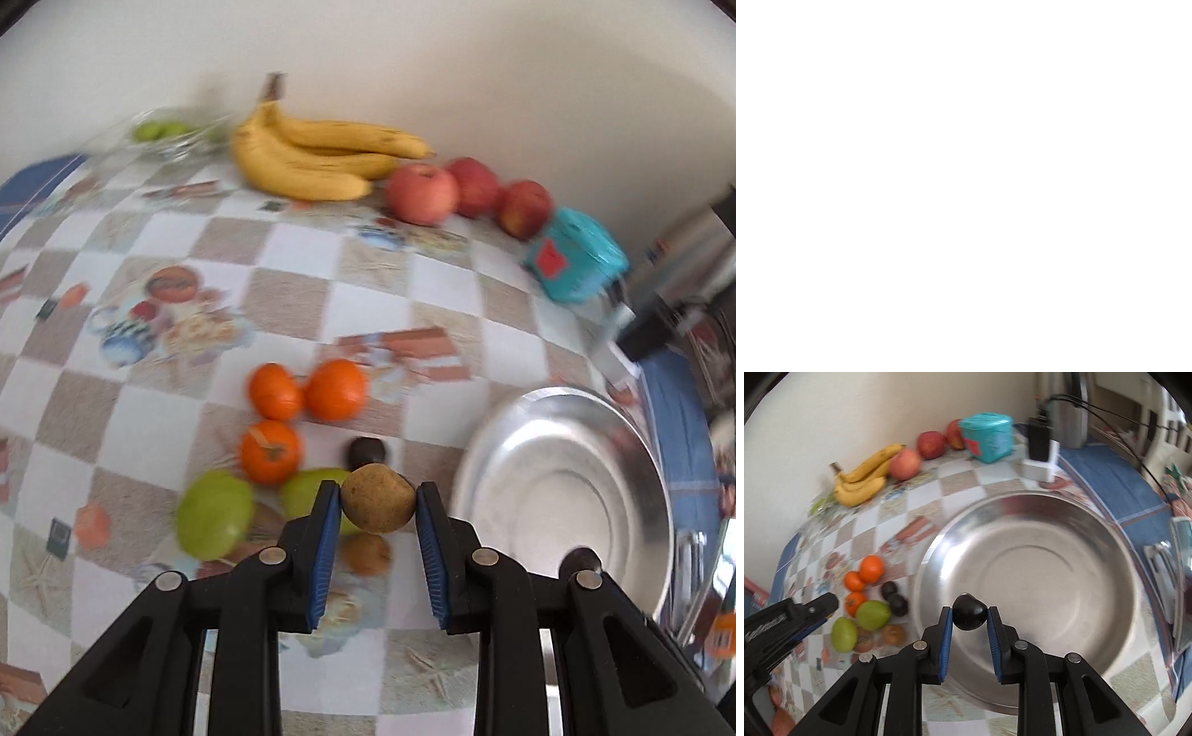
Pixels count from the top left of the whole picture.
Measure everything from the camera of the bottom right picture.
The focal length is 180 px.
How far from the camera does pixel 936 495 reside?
286 mm

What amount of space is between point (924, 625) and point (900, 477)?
307 mm

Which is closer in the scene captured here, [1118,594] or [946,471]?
[1118,594]

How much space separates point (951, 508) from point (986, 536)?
0.260 ft

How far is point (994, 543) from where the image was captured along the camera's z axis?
0.21 m

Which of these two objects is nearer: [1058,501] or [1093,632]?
[1093,632]

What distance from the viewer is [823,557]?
307 millimetres

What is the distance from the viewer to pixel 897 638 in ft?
0.54

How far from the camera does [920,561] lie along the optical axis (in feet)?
0.61

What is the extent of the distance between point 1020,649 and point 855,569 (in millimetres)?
285

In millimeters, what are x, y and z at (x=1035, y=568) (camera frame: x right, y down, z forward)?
(74, 14, 184)

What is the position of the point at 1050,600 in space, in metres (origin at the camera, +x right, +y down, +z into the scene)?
(0.084, 0.046, 0.162)

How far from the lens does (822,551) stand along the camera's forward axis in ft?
1.05

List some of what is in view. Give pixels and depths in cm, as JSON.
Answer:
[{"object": "dark fruit", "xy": [969, 615], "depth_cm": 11.6}]

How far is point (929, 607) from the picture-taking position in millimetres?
170

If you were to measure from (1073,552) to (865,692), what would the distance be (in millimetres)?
217

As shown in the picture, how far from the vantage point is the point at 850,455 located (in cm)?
36.6

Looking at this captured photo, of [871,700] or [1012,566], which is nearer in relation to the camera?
[871,700]
